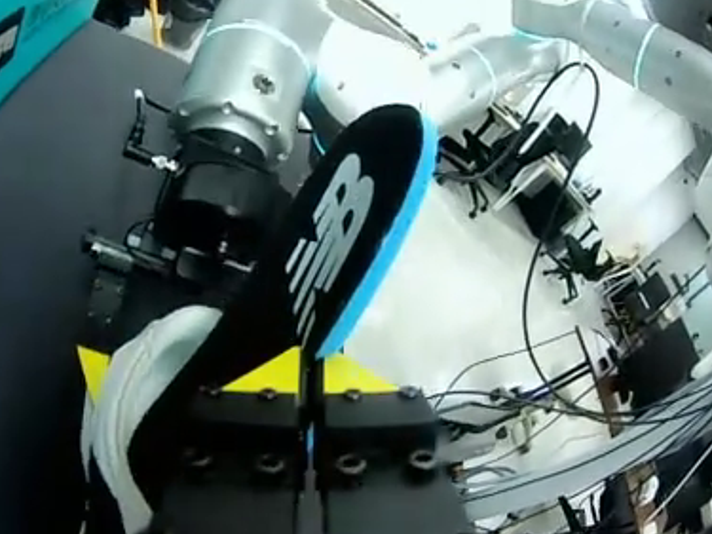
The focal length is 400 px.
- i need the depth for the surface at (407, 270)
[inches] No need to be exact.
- It's about 83 inches away.
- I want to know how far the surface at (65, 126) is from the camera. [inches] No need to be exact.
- 12 inches from the camera.
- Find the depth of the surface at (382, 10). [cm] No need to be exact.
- Estimated at 232 centimetres.
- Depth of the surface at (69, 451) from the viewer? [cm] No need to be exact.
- 18 centimetres, roughly.
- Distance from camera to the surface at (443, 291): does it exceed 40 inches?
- yep
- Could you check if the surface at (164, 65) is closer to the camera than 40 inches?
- yep
